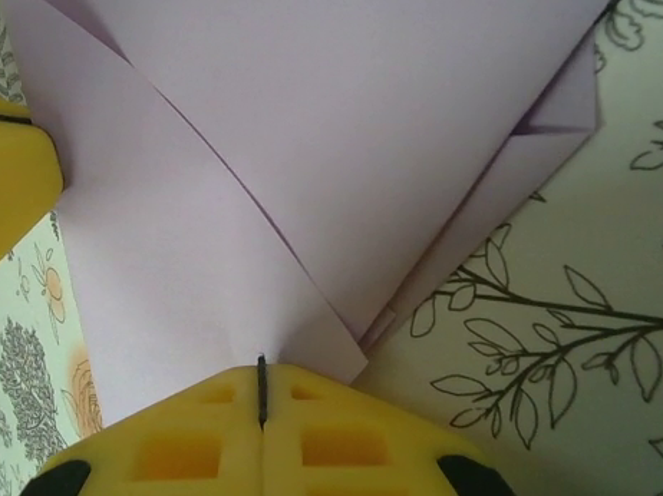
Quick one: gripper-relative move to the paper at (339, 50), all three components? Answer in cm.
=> right 1.1 cm, up 5.4 cm and forward 1.2 cm
